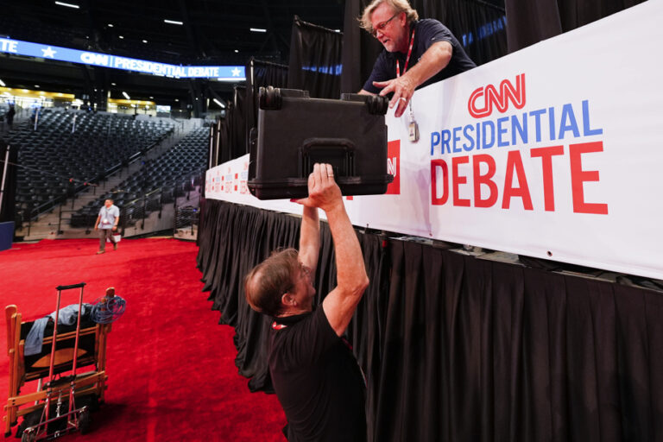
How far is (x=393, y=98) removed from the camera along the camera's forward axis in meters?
0.92

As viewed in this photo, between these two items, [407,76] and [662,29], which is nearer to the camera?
[662,29]

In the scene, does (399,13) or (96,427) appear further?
(96,427)

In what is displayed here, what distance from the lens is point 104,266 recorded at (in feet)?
20.1

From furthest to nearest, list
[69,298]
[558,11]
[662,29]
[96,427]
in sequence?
[69,298] → [96,427] → [558,11] → [662,29]

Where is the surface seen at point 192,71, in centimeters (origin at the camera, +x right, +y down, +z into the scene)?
(-805, -871, 1691)

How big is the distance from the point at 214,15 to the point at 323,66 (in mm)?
16742

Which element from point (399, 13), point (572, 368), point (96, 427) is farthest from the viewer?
point (96, 427)

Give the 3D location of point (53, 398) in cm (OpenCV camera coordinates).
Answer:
(-192, 122, 201)

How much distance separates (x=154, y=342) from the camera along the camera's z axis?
3.09 meters

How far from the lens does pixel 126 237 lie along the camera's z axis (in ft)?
32.0

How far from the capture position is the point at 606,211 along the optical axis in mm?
694

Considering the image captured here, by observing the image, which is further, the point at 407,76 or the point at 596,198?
the point at 407,76

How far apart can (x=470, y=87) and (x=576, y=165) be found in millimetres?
428

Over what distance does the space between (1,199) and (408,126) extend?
10695 millimetres

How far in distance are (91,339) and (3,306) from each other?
10.6ft

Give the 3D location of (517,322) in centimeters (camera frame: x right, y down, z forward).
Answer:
(58, 31, 90)

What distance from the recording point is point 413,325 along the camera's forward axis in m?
1.24

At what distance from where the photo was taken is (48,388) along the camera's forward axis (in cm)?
192

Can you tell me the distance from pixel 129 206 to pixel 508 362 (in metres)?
12.3

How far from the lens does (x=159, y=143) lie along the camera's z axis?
15.2 metres

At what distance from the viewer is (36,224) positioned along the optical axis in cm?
950

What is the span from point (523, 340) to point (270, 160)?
94 centimetres
